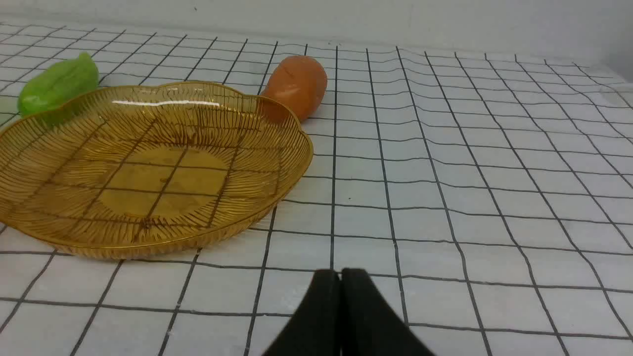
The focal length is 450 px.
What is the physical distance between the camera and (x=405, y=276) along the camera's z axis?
317 mm

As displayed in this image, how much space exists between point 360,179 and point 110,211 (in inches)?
8.39

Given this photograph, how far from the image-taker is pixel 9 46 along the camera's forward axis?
25.03 inches

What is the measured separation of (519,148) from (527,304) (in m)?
0.228

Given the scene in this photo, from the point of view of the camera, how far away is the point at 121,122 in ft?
1.475

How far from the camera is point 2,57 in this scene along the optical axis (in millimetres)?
603

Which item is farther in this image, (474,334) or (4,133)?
(4,133)

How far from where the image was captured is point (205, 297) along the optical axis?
29.3cm

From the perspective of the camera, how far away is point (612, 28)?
70.1 cm

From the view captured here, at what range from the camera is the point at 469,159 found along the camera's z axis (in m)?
0.457

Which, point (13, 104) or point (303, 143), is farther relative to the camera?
point (13, 104)

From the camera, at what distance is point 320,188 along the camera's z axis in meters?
0.398

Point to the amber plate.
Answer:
(292, 168)

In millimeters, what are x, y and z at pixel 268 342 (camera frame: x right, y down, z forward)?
(-34, 93, 268)

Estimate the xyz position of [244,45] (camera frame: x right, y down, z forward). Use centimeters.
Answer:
(-12.5, -21.6, 69.2)

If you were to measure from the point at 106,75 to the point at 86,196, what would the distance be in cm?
26.4

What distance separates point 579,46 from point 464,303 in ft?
1.982

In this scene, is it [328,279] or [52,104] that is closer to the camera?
[328,279]
